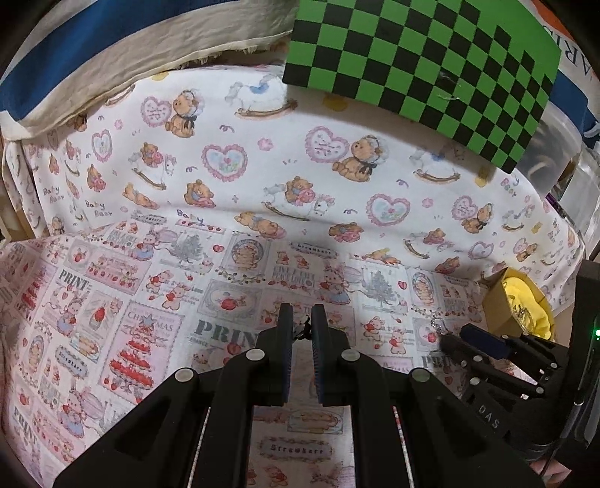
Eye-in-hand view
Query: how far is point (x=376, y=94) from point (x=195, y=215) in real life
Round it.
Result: ~0.18 meters
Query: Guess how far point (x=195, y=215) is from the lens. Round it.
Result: ~0.20 meters
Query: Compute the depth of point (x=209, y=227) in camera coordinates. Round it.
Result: ~0.21 meters
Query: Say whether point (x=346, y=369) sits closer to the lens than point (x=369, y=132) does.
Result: yes
